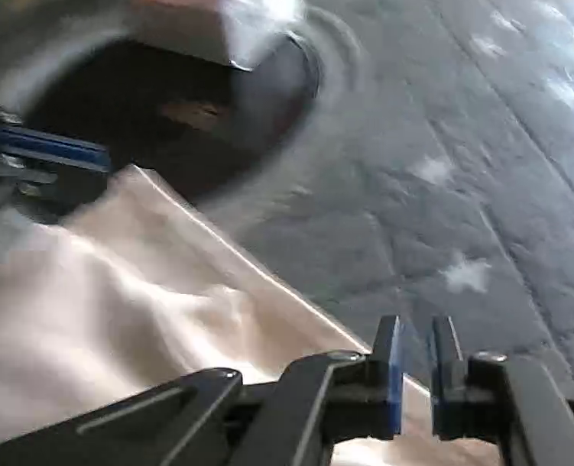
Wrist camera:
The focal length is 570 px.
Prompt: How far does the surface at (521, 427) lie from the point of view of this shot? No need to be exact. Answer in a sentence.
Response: It's roughly 7cm from the lens.

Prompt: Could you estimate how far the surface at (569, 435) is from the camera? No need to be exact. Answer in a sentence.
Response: It's about 6cm away.

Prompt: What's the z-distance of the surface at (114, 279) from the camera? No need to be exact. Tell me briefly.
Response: 24cm from the camera.

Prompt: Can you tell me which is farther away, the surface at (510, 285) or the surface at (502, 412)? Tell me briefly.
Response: The surface at (510, 285), I'd say.

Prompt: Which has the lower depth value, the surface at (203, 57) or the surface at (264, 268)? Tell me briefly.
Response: Closer: the surface at (264, 268)

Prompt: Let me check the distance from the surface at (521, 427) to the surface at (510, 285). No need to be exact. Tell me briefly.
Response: About 19cm.

